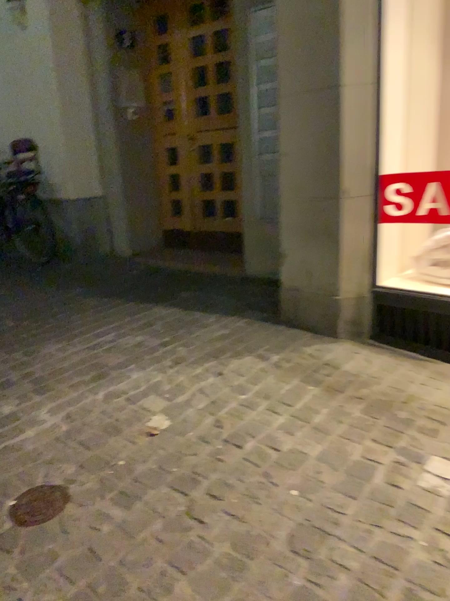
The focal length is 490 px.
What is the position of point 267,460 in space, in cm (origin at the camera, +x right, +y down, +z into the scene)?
(16, 60, 177)

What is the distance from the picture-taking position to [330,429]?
194 centimetres

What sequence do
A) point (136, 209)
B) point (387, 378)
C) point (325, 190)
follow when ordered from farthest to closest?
point (136, 209) → point (325, 190) → point (387, 378)

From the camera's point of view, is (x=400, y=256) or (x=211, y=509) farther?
(x=400, y=256)

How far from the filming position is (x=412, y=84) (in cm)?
295

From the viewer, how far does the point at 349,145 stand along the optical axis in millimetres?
2506

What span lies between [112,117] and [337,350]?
296 centimetres

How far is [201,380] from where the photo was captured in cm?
234

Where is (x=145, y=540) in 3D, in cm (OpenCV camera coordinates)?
(-23, 72, 145)

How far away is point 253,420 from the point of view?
202 centimetres

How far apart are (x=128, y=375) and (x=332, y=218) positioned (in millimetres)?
1321

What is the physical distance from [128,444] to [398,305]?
176 centimetres

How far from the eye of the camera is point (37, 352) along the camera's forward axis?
8.98 feet

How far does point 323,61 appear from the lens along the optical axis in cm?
242

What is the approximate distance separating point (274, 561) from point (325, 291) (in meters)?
1.61

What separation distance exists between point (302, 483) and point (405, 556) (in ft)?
1.26

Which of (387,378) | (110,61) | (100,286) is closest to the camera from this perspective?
(387,378)

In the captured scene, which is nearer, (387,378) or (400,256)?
(387,378)

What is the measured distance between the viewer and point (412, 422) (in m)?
1.97

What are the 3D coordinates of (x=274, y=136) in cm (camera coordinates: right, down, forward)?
(32, -101, 317)

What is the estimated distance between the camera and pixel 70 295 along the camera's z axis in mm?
3682

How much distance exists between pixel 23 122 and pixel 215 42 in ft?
6.11

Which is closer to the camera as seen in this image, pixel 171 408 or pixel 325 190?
pixel 171 408
